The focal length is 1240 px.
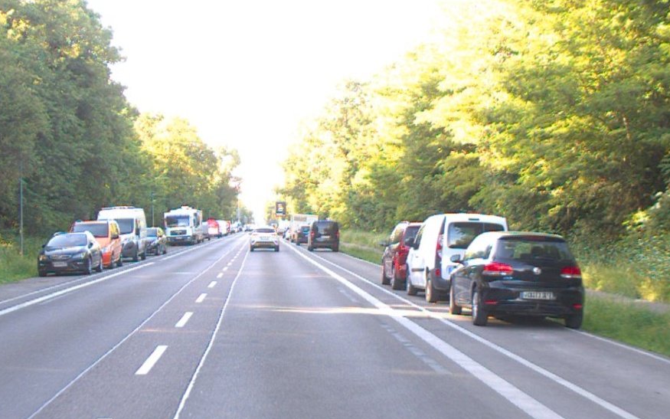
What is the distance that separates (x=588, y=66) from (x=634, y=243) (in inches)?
256

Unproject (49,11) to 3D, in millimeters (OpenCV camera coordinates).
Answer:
(-17415, -11471, 74750)

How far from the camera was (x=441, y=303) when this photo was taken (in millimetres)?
24302

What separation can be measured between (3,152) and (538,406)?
42901mm

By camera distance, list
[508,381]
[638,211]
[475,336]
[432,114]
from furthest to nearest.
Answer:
[432,114] → [638,211] → [475,336] → [508,381]

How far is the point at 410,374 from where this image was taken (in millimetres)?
12507

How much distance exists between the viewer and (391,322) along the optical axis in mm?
19124

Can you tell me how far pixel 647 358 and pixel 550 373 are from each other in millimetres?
2101

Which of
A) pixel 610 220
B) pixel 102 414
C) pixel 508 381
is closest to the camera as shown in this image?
pixel 102 414

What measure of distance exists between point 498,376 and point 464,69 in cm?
4868

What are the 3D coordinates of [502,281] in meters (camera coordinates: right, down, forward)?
(2.63, 1.08, 19.55)

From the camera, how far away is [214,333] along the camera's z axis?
56.3 feet

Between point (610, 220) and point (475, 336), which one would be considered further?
point (610, 220)

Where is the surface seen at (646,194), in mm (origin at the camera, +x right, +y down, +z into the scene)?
(9782, -455, 39302)

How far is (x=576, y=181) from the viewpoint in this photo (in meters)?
43.2

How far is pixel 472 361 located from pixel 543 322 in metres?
6.52

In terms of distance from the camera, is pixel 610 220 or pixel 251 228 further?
pixel 251 228

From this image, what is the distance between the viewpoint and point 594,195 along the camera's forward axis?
4692 cm

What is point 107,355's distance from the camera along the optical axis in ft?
47.3

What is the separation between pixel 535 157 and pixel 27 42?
3782cm

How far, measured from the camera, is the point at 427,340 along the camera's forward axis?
644 inches

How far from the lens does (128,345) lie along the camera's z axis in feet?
50.4
